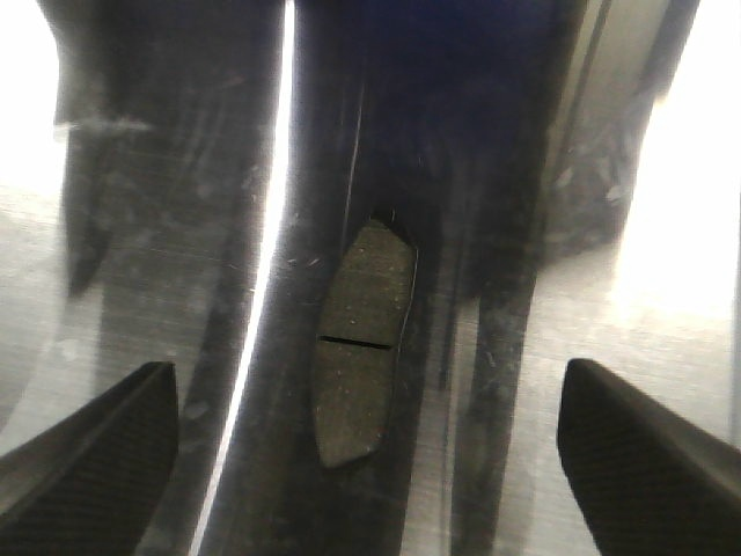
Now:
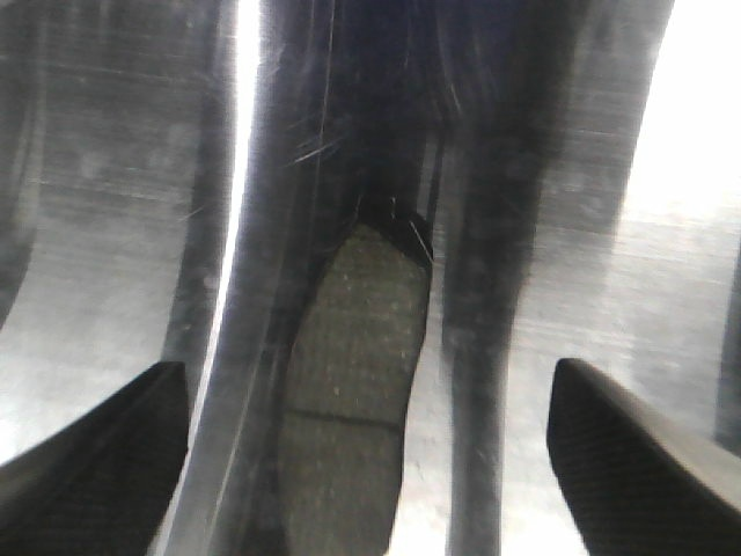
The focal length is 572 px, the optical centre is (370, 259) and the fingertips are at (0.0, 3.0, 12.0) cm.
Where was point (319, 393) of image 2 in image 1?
[341, 323]
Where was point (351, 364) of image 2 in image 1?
[363, 304]
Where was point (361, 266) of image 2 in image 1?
[371, 243]
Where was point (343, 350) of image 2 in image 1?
[358, 295]
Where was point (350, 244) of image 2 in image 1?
[365, 230]
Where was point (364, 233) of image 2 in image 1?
[373, 223]
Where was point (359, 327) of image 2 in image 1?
[369, 280]
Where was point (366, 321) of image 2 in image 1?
[373, 277]
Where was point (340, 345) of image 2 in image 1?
[356, 292]
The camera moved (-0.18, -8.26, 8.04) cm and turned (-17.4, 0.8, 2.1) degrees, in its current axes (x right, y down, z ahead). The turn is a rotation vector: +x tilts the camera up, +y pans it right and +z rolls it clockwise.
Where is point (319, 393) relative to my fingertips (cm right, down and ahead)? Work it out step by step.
Match in image 1: (341, 323)
Lens distortion: small
Without the rotation = (341, 323) rotated by (17.4, -0.8, -2.1) degrees = (332, 149)
Parallax in y = 149 - 393 = -244 px
Pixels from centre = 149 - 259 = -110 px
Depth = (focal length * move down - pixels from centre * move ahead) / parallax = (572 * (-8.26) - (-110) * 8.04) / (-244) = (-4724.72 - (-884.4)) / (-244) = -3840.32 / (-244) = 15.7 cm
Right of the camera = (x - centre x) * depth / focal length = (319 - 370) * 15.7 / 572 = -1.4 cm
Down from the camera = (y - centre y) * depth / focal length = (393 - 259) * 15.7 / 572 = 3.7 cm
Offset = (right, down, depth) - fingertips = (-1.4, 3.7, 15.7) - (0.0, 3.0, 12.0) = (-1.4, 0.7, 3.7) cm
Between the fingers? no
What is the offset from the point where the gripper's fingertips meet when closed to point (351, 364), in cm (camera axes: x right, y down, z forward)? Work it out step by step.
Match in image 1: (363, 304)
Lens distortion: small
Without the rotation = (363, 304) rotated by (17.4, -0.8, -2.1) degrees = (353, 128)
Parallax in y = 128 - 364 = -236 px
Pixels from centre = 128 - 259 = -131 px
Depth = (focal length * move down - pixels from centre * move ahead) / parallax = (572 * (-8.26) - (-131) * 8.04) / (-236) = (-4724.72 - (-1053.24)) / (-236) = -3671.48 / (-236) = 15.6 cm
Right of the camera = (x - centre x) * depth / focal length = (351 - 370) * 15.6 / 572 = -0.5 cm
Down from the camera = (y - centre y) * depth / focal length = (364 - 259) * 15.6 / 572 = 2.9 cm
Offset = (right, down, depth) - fingertips = (-0.5, 2.9, 15.6) - (0.0, 3.0, 12.0) = (-0.5, -0.1, 3.6) cm
Between the fingers? no
